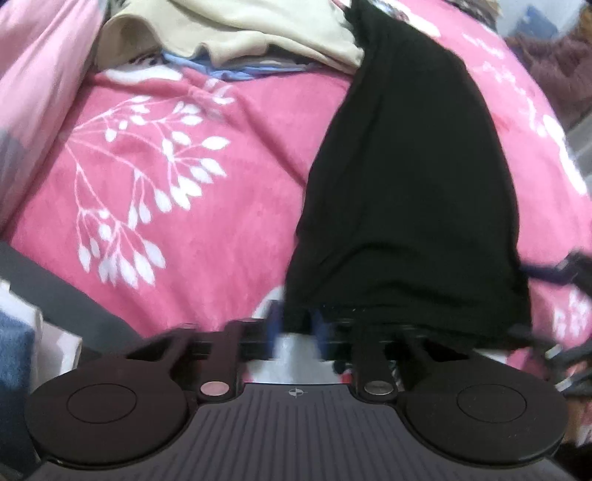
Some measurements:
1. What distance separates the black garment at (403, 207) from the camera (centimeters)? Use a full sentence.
Measured from the camera, the black garment at (403, 207) is 19.5 cm away.
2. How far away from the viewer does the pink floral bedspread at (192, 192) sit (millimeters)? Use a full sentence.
The pink floral bedspread at (192, 192) lies at roughly 173 mm from the camera.
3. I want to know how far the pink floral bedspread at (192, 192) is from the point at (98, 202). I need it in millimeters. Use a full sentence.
In the real scene, the pink floral bedspread at (192, 192) and the point at (98, 202) are separated by 73 mm, point to point.
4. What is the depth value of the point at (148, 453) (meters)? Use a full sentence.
Looking through the camera, the point at (148, 453) is about 0.037 m away.
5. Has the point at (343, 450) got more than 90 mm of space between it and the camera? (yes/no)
no
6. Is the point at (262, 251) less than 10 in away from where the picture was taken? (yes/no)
yes
